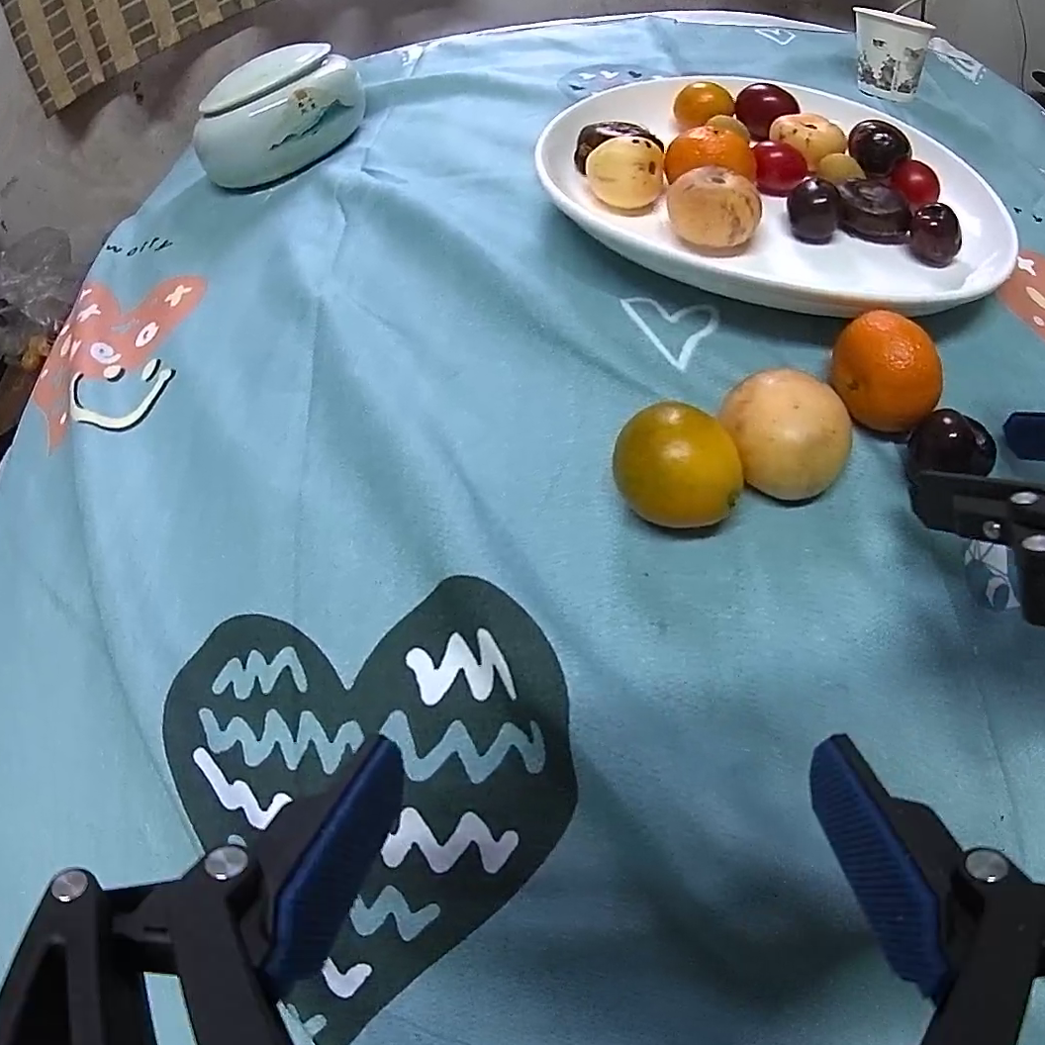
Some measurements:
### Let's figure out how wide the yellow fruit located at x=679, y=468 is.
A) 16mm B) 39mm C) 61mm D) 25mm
B)

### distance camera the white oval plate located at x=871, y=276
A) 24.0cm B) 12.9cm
A)

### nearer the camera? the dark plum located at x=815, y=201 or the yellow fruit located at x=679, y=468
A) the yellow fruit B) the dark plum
A)

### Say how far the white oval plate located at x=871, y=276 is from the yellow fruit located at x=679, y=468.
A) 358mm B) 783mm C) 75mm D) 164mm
D)

